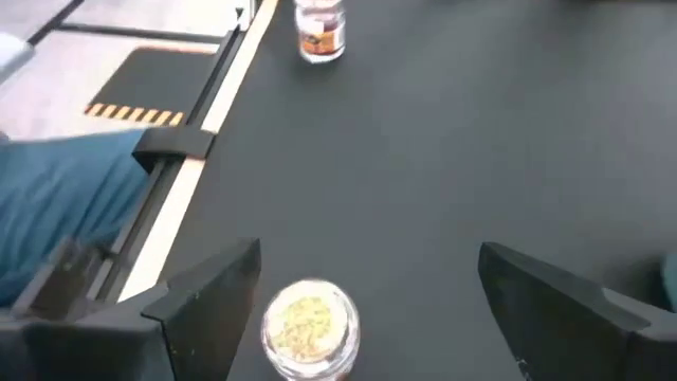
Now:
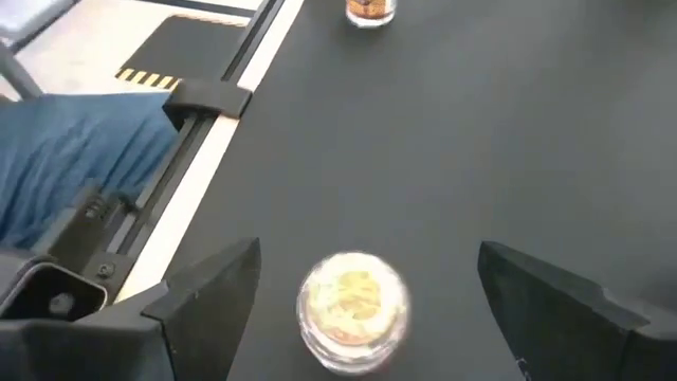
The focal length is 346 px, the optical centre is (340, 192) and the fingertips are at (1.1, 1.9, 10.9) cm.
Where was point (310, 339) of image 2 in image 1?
[275, 361]
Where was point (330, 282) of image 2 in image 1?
[286, 309]
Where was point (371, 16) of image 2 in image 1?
[323, 52]
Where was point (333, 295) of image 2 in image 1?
[289, 321]
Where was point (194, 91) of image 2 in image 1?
[160, 138]
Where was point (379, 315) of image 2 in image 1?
[330, 334]
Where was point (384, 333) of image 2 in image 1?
[337, 349]
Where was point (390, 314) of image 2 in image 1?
[340, 332]
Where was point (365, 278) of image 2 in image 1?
[317, 303]
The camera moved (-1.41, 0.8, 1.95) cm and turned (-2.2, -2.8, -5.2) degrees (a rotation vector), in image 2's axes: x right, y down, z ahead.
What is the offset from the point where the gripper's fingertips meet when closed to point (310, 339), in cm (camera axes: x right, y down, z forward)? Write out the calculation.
In image 1: (275, 361)
Lens distortion: small
With the camera's turn undone = (275, 361) rotated by (2.2, 2.8, 5.2) degrees = (279, 338)
Shift in x = 279 - 310 = -31 px
Pixels from centre = 279 - 340 = -61 px
Depth = (focal length · move right - pixels from centre · move ahead) / shift = (346 · (-1.41) - (-61) · 1.95) / (-31) = (-487.86 - (-118.95)) / (-31) = -368.91 / (-31) = 11.9 cm
Right of the camera = (x - centre x) · depth / focal length = (310 - 340) · 11.9 / 346 = -1.0 cm
Down from the camera = (y - centre y) · depth / focal length = (339 - 192) · 11.9 / 346 = 5.1 cm
Offset = (right, down, depth) - fingertips = (-1.0, 5.1, 11.9) - (1.1, 1.9, 10.9) = (-2.1, 3.2, 1.0) cm
Would closing now pinch that exact spot? no
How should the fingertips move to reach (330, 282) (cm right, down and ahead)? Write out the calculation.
In image 1: (286, 309)
Lens distortion: small
With the camera's turn undone = (286, 309) rotated by (2.2, 2.8, 5.2) degrees = (294, 289)
Shift in x = 294 - 330 = -36 px
Pixels from centre = 294 - 340 = -46 px
Depth = (focal length · move right - pixels from centre · move ahead) / shift = (346 · (-1.41) - (-46) · 1.95) / (-36) = (-487.86 - (-89.7)) / (-36) = -398.16 / (-36) = 11.1 cm
Right of the camera = (x - centre x) · depth / focal length = (330 - 340) · 11.1 / 346 = -0.3 cm
Down from the camera = (y - centre y) · depth / focal length = (282 - 192) · 11.1 / 346 = 2.9 cm
Offset = (right, down, depth) - fingertips = (-0.3, 2.9, 11.1) - (1.1, 1.9, 10.9) = (-1.4, 1.0, 0.2) cm
Would closing now pinch that exact spot? maybe
